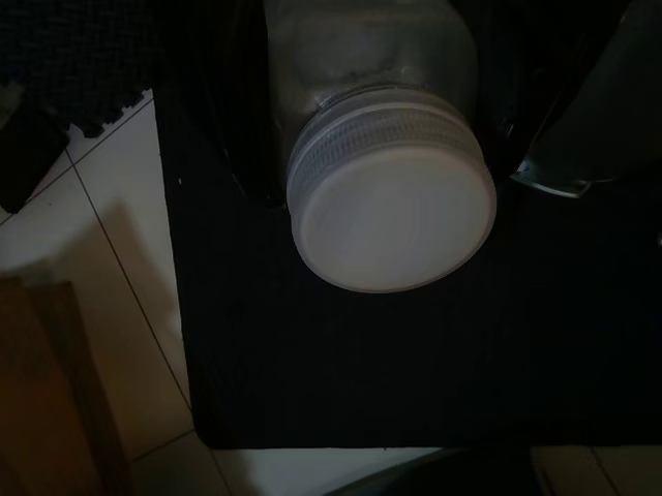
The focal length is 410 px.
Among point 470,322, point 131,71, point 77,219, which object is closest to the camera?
point 470,322

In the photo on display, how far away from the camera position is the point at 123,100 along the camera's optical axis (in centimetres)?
79.8

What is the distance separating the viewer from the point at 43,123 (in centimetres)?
85.0

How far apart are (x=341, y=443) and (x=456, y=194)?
713 millimetres

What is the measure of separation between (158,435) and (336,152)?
0.906 metres

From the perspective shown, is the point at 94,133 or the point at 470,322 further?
the point at 94,133

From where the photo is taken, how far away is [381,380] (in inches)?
26.54

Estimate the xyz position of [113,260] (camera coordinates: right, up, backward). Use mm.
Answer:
(-448, -8, -837)

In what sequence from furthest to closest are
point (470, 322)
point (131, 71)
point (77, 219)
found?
1. point (77, 219)
2. point (131, 71)
3. point (470, 322)

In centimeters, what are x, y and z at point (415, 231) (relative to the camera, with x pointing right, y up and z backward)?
(1.4, 0.4, -7.0)

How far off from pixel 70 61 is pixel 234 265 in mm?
462

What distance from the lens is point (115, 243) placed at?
836mm

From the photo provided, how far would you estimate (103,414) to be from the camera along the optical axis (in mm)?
812

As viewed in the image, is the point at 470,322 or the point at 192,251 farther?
the point at 192,251

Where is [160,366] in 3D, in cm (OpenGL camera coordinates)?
(-33.7, -21.6, -80.7)

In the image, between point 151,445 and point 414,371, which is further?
point 151,445

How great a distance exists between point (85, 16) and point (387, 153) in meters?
0.836

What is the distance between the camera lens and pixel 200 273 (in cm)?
77.6

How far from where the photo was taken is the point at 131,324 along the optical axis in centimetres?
82.5

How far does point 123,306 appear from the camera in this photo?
83.1cm

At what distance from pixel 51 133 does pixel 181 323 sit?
49.2 cm

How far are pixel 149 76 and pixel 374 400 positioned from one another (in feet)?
2.363

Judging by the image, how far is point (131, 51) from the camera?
2.389 ft
